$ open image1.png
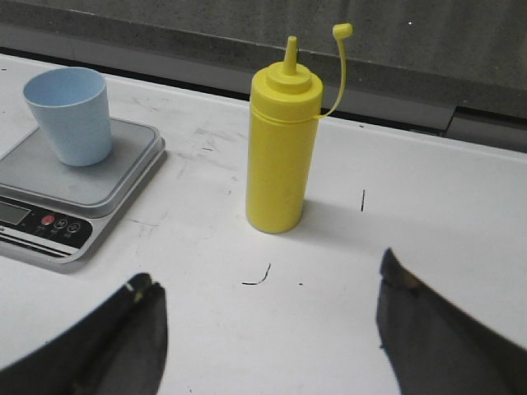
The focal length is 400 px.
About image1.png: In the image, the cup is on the left.
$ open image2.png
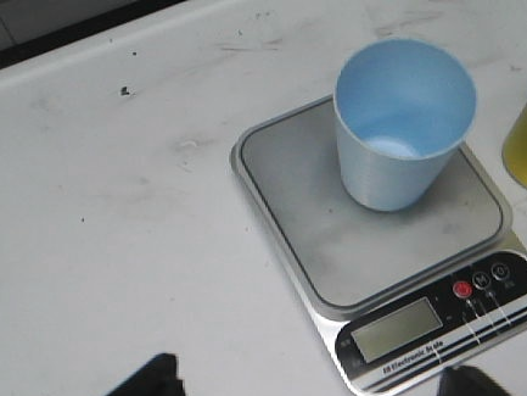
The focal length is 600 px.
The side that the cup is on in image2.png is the right.
